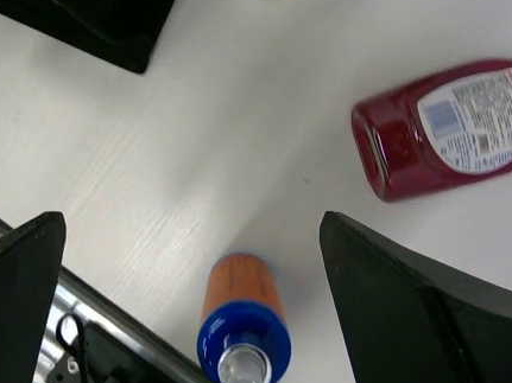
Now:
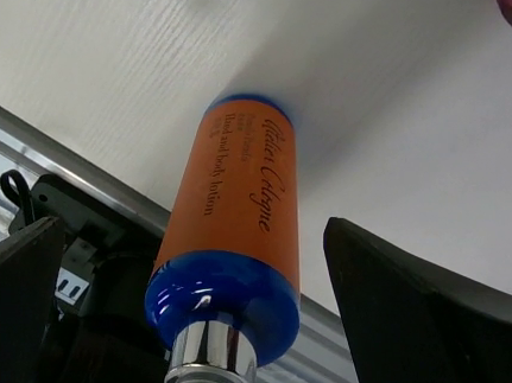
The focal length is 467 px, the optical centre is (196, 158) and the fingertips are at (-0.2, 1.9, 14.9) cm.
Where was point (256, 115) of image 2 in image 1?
[248, 260]
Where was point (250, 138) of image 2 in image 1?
[248, 267]
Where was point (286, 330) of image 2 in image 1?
[286, 354]
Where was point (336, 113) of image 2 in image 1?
[299, 265]
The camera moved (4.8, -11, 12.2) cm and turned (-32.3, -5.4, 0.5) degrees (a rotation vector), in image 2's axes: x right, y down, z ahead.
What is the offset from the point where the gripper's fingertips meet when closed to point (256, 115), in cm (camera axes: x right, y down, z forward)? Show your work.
Same point in image 1: (248, 260)
Lens distortion: small
Corrected for the turn = (248, 260) rotated by (32.3, 5.4, -0.5) degrees = (297, -13)
Shift in y = -13 − 115 = -128 px
Pixels from centre = -13 − 158 = -171 px
Depth = (focal length × move down − pixels from centre × move ahead) ÷ shift = (467 × (-11) − (-171) × 12.2) ÷ (-128) = (-5137 − (-2086.2)) ÷ (-128) = -3050.8 ÷ (-128) = 23.8 cm
Right of the camera = (x − centre x) × depth ÷ focal length = (256 − 196) × 23.8 ÷ 467 = 3.1 cm
Down from the camera = (y − centre y) × depth ÷ focal length = (115 − 158) × 23.8 ÷ 467 = -2.2 cm
From the fingertips = (right, down, depth) − fingertips = (3.1, -2.2, 23.8) − (-0.2, 1.9, 14.9) = (3.3, -4.1, 8.9) cm
Between the fingers? no
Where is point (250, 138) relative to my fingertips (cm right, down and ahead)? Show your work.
Same point in image 1: (248, 267)
Lens distortion: small
Corrected for the turn = (248, 267) rotated by (32.3, 5.4, -0.5) degrees = (297, -6)
Shift in y = -6 − 138 = -144 px
Pixels from centre = -6 − 158 = -164 px
Depth = (focal length × move down − pixels from centre × move ahead) ÷ shift = (467 × (-11) − (-164) × 12.2) ÷ (-144) = (-5137 − (-2000.8)) ÷ (-144) = -3136.2 ÷ (-144) = 21.8 cm
Right of the camera = (x − centre x) × depth ÷ focal length = (250 − 196) × 21.8 ÷ 467 = 2.5 cm
Down from the camera = (y − centre y) × depth ÷ focal length = (138 − 158) × 21.8 ÷ 467 = -0.9 cm
From the fingertips = (right, down, depth) − fingertips = (2.5, -0.9, 21.8) − (-0.2, 1.9, 14.9) = (2.7, -2.8, 6.9) cm
Between the fingers? no
